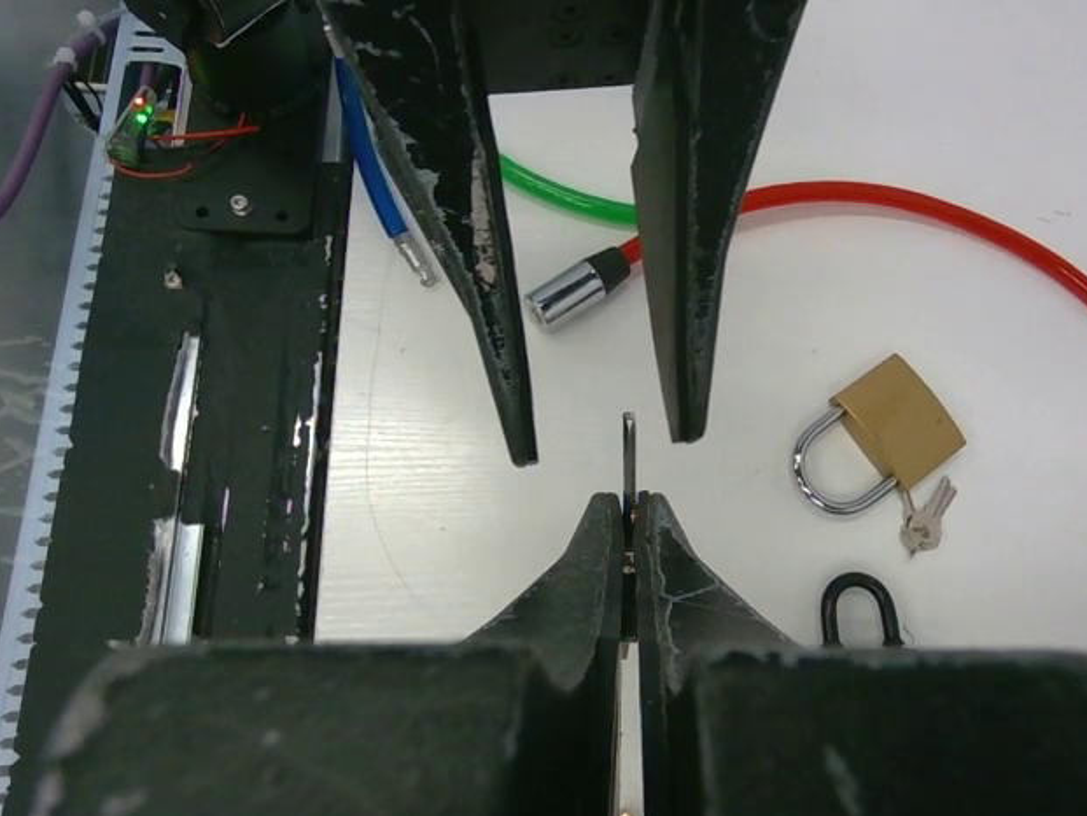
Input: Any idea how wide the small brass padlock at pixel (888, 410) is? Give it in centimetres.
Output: 6.2 cm
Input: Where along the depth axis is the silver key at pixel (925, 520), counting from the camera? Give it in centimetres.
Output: 42.6 cm
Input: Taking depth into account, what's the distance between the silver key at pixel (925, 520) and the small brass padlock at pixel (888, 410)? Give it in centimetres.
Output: 6.6 cm
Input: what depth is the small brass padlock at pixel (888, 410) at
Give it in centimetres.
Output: 42.8 cm
